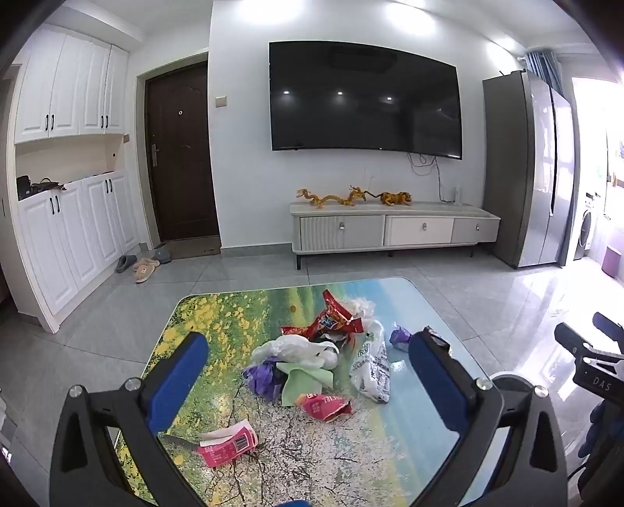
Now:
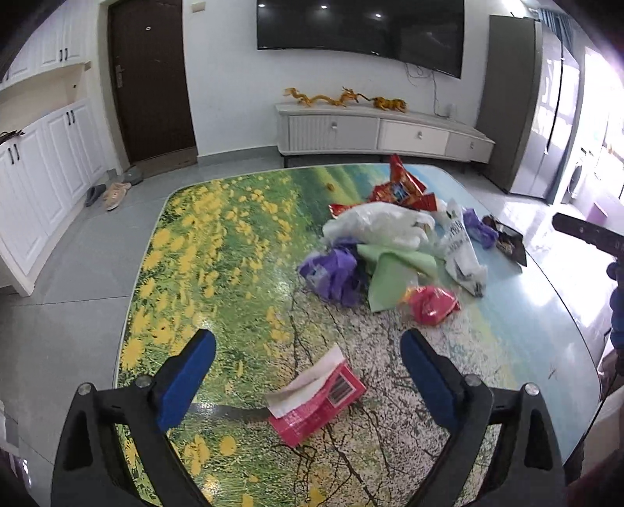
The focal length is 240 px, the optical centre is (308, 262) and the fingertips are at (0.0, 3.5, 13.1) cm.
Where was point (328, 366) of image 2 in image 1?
[238, 428]
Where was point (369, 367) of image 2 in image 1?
[270, 438]
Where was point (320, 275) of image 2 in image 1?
[249, 379]
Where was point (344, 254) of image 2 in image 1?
[264, 369]
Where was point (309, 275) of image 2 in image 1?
[245, 377]
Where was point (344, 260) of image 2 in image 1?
[261, 372]
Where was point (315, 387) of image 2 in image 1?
[228, 437]
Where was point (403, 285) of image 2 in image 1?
[300, 392]
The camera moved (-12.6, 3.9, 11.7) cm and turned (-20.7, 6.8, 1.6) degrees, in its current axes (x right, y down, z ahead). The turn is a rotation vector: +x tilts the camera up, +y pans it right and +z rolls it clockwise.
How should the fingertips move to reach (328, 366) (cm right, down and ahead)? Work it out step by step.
Same point in image 1: (238, 428)
Lens distortion: too large to triangulate
Depth ~ 15.6 cm
Right of the camera ~ 1.4 cm
Down from the camera ~ 7.2 cm
From the fingertips = (right, down, depth) - fingertips = (1.4, 7.2, 15.6) - (0.0, 3.5, 13.1) = (1.4, 3.7, 2.5) cm
Would closing now pinch that exact spot? no
